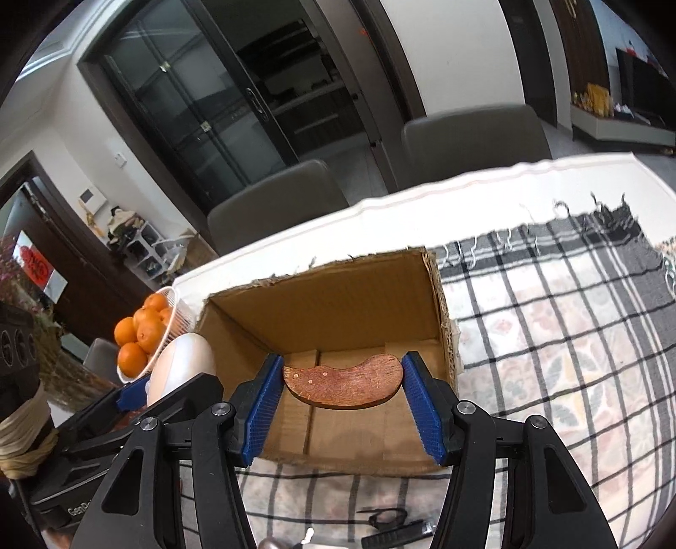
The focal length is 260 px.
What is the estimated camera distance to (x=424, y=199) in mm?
453

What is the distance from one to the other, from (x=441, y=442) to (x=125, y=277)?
2.115 meters

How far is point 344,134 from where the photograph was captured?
9.116ft

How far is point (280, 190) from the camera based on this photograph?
0.547 m

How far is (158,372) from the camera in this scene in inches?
4.68

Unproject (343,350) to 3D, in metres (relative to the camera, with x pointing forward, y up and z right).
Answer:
(0.319, -0.074, 0.002)

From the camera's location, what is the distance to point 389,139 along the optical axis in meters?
1.322

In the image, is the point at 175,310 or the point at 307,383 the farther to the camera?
the point at 175,310

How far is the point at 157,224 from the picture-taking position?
4.850 ft

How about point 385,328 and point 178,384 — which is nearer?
point 178,384

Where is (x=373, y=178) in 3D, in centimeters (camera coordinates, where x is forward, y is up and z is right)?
(201.7, 93.1, 25.9)

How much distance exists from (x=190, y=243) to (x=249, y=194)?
1240 millimetres

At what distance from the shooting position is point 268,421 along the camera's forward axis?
3.50 inches

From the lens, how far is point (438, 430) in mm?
69

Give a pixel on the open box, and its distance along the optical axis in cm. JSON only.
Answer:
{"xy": [338, 292], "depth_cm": 22.6}

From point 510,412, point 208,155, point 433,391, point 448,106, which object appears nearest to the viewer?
point 433,391

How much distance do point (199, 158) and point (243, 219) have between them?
3.649ft

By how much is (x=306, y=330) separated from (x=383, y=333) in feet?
0.283
